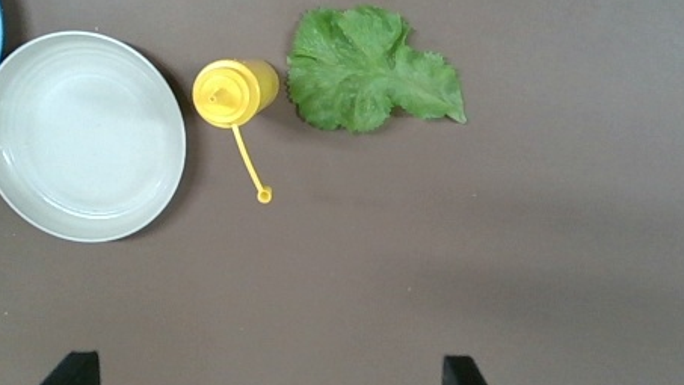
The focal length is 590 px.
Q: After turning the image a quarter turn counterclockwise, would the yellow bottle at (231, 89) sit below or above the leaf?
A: below
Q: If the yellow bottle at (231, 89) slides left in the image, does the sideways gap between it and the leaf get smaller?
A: no
